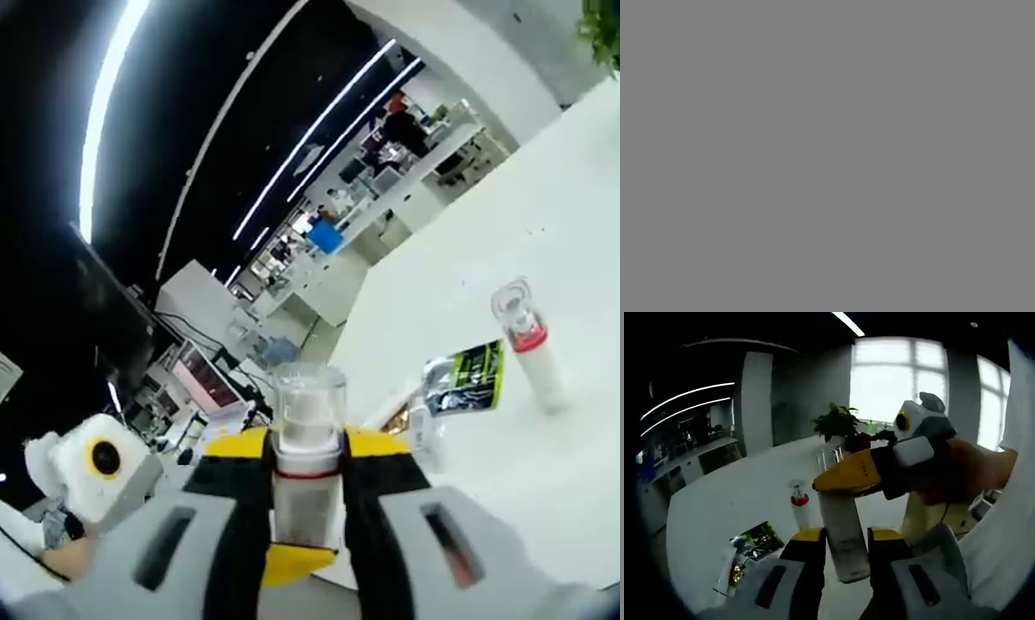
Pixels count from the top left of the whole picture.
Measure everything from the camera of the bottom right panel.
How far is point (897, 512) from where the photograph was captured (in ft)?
1.432

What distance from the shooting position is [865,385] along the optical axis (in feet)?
6.498

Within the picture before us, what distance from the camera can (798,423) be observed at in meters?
2.845

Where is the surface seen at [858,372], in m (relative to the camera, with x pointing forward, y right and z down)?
(1.922, 0.271, -1.707)

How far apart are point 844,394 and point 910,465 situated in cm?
250.3

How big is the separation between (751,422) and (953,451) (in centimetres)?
293.3

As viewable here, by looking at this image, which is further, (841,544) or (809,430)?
(809,430)

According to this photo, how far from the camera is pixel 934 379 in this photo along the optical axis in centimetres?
141.5

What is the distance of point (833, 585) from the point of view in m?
0.215

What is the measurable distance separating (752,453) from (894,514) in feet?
9.334

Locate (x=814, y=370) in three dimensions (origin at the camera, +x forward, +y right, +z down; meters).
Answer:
(2.214, -0.595, -2.058)

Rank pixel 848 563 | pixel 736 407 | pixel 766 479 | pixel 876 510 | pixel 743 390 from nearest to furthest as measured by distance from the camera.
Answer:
pixel 848 563
pixel 876 510
pixel 766 479
pixel 743 390
pixel 736 407

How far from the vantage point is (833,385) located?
2.195 metres

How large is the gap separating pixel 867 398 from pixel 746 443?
7.964ft

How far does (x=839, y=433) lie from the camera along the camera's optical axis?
3.155 feet

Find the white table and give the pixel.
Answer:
(721,505)

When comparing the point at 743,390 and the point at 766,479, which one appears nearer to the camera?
the point at 766,479

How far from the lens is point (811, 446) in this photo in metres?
1.180
